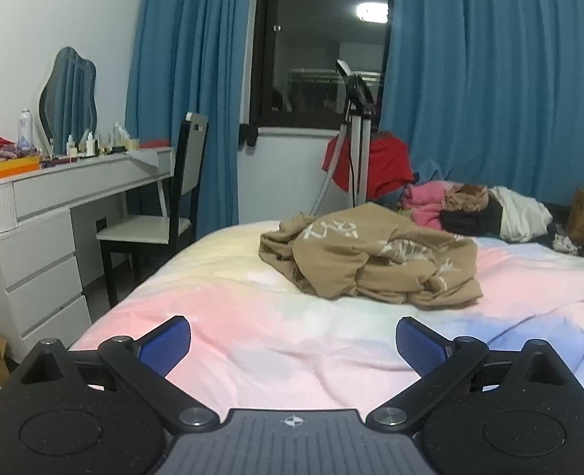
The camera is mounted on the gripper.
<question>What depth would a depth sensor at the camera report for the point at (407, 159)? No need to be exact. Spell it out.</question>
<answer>One hundred twenty-eight centimetres.</answer>
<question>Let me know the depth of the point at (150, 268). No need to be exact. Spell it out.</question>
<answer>One hundred eighty-six centimetres.</answer>
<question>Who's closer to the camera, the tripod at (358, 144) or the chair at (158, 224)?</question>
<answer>The tripod.</answer>
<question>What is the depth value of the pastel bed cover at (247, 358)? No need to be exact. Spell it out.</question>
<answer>Thirty-two centimetres.</answer>
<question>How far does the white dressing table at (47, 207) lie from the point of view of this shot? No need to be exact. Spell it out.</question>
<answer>Eighty-seven centimetres.</answer>
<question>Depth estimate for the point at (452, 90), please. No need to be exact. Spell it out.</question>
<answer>One hundred forty-one centimetres.</answer>
